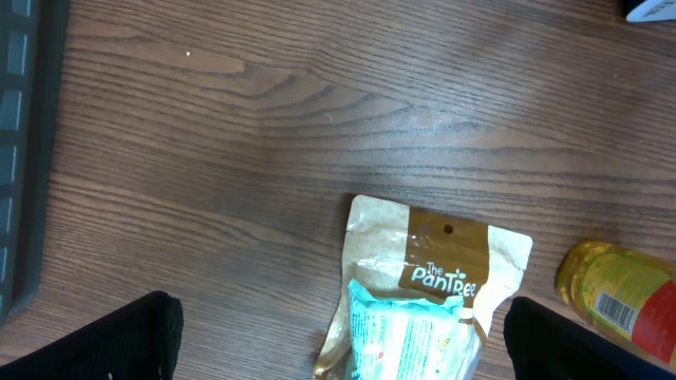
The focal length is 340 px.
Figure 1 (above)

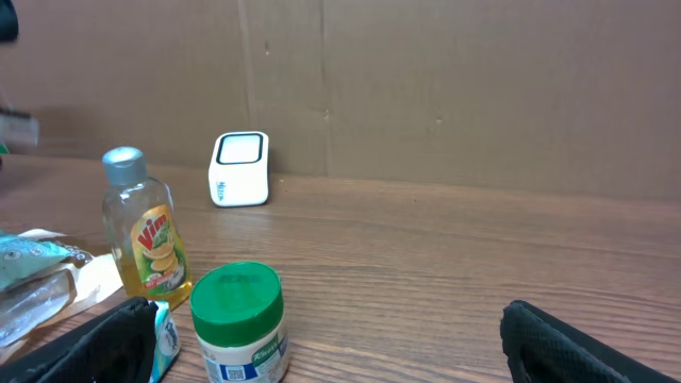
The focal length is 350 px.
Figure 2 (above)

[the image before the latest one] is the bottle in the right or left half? right
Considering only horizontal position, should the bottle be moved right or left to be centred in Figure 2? right
